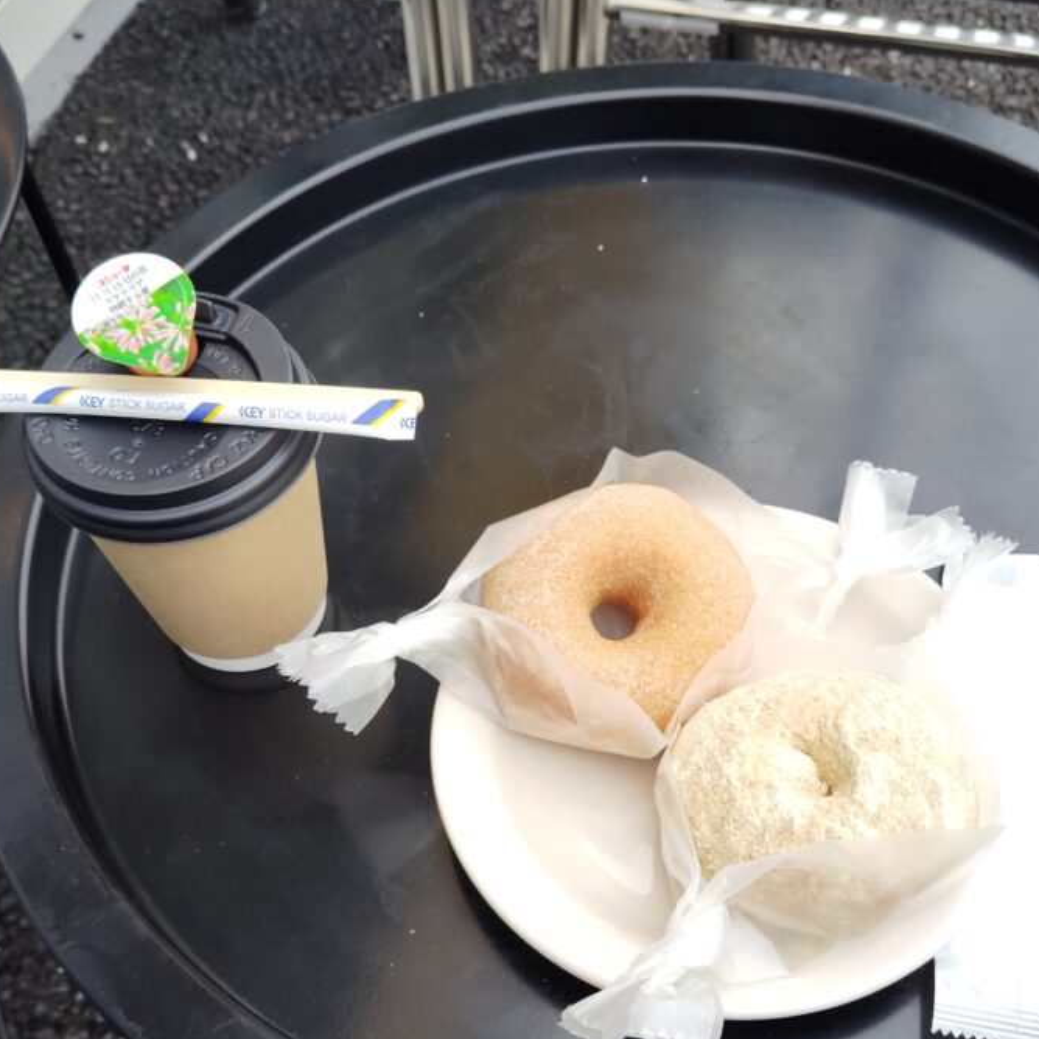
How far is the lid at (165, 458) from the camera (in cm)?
36.5
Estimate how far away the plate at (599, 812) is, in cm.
39.0
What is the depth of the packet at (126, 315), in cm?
35.4
